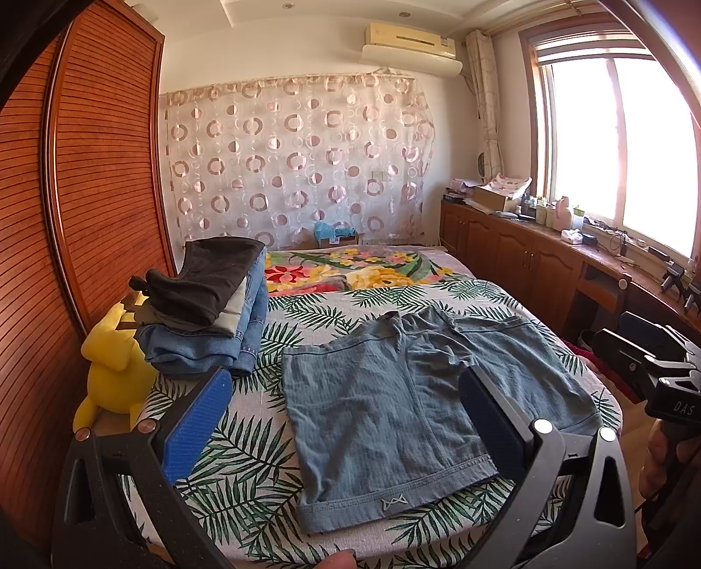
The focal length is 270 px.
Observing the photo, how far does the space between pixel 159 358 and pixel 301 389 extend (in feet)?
0.60

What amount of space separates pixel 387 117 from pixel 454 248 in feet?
4.02

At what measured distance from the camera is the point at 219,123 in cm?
163.0

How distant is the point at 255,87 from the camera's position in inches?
60.99

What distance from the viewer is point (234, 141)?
5.659ft

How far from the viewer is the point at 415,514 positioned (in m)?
0.17

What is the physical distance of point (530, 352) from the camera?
33.8cm

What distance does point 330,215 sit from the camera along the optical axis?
2.14 meters

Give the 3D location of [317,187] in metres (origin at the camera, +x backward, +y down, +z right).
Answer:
(-2.027, -0.842, -0.209)

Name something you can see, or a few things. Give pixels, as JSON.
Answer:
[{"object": "yellow plush toy", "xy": [114, 363]}]

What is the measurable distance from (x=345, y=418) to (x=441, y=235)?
7.575ft

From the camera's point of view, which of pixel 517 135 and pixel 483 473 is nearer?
pixel 483 473

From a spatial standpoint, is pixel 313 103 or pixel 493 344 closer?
pixel 493 344

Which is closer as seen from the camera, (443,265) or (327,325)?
(327,325)

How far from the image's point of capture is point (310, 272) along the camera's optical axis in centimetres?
127.9

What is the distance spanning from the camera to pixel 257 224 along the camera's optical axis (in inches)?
81.21

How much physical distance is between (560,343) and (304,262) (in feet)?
3.96

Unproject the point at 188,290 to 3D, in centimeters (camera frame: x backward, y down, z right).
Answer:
(-29.4, -0.5, -19.1)
